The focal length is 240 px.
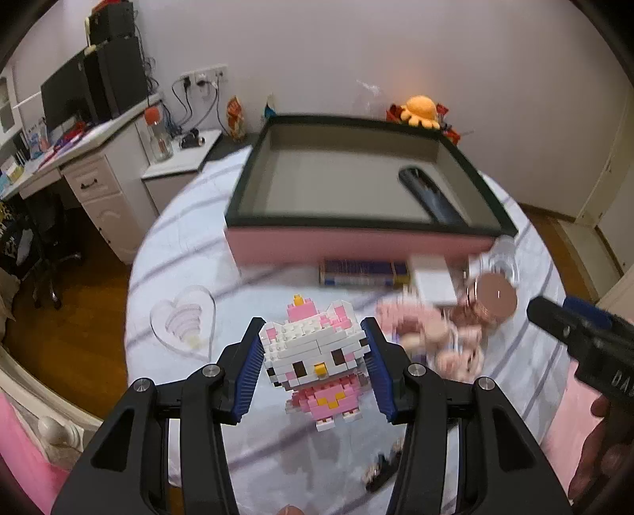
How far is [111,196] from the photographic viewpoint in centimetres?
71.8

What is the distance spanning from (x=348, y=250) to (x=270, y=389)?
12.6 cm

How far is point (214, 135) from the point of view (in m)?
1.023

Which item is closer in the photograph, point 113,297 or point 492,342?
point 492,342

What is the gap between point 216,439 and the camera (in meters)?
0.048

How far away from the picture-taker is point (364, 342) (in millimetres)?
93

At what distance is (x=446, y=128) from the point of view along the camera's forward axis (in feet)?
2.997

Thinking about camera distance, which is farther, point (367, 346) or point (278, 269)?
point (278, 269)

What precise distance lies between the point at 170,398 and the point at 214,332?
0.120 meters

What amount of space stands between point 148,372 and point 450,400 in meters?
0.206

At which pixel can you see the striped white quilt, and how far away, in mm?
(254, 444), 127 mm

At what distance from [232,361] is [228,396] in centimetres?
1.7

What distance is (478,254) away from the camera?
0.202 metres

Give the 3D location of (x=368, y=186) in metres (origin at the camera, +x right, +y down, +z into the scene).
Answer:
(0.072, -0.095, 0.296)

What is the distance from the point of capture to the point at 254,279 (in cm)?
21.1

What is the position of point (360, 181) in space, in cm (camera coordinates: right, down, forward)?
(6.3, -10.4, 30.2)

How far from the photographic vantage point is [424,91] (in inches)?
35.38
